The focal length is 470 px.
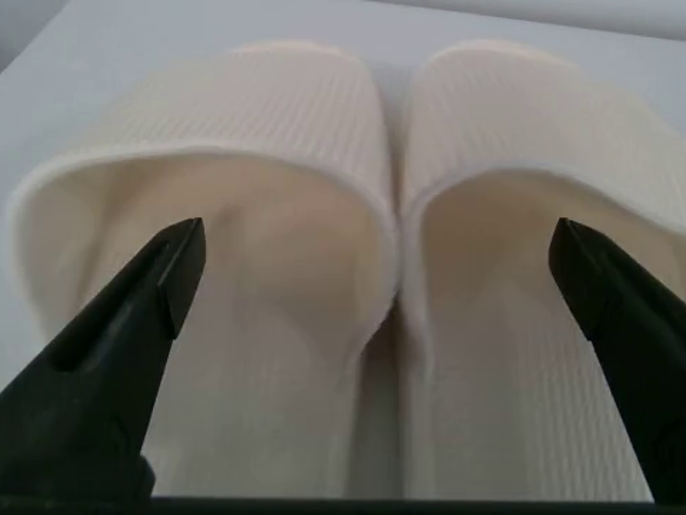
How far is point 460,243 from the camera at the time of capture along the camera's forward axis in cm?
20.5

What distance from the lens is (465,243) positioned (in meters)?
0.205

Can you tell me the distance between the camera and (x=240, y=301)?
0.198 metres

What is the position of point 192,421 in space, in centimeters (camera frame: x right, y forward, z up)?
(-5.5, 17.2, -6.0)

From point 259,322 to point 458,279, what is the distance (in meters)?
0.086

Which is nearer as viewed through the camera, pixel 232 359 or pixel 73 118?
pixel 232 359

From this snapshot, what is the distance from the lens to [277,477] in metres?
0.165

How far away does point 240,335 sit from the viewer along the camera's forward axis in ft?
0.625

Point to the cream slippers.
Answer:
[309,143]

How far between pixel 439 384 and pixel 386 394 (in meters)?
0.021

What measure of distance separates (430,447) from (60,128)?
0.883 feet

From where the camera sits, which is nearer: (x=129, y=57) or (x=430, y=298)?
(x=430, y=298)

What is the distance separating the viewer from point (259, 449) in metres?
0.167

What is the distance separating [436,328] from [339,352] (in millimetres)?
41

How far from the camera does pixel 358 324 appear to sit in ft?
0.636

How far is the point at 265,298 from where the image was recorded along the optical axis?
200mm

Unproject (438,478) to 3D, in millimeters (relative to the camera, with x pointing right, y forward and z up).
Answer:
(33, 160, -76)
